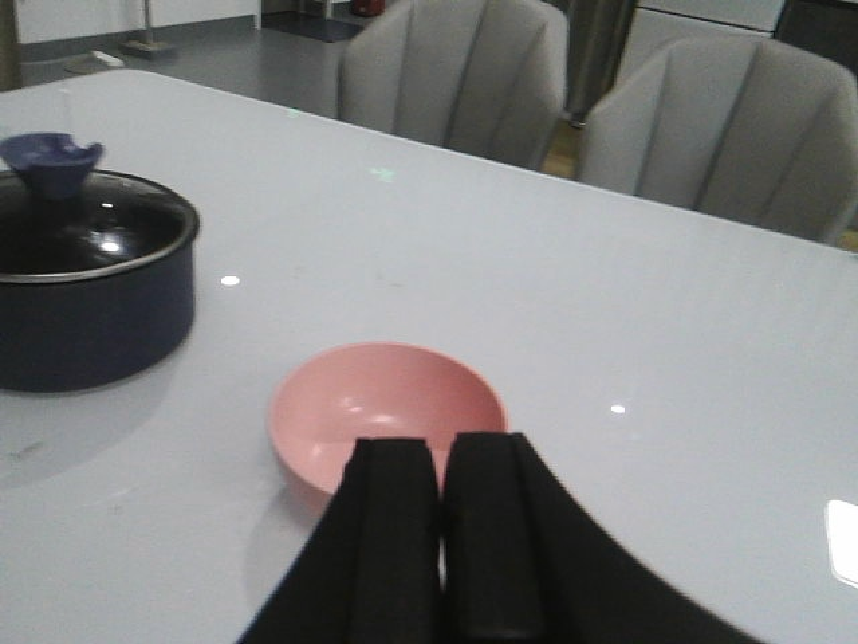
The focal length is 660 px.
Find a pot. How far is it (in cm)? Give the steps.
Position in the image: (97, 244)
Opposite edges: (99, 145), (99, 384)
Apparent size = 384 − 145 = 239 px
Real size ≈ 15.6 cm
Distance from the camera = focal length × real size ÷ apparent size = 660 × 15.6 ÷ 239 = 43.1 cm
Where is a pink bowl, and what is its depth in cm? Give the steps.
Position in the image: (370, 389)
Opposite edges: (269, 426), (500, 401)
Apparent size = √((500 − 269)² + (426 − 401)²) = 232 px
Real size ≈ 13.5 cm
Distance from the camera = focal length × real size ÷ apparent size = 660 × 13.5 ÷ 232 = 38.4 cm
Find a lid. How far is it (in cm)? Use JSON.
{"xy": [75, 224], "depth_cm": 41.8}
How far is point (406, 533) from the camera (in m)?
0.085
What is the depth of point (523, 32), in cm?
130.9
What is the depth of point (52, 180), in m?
0.417
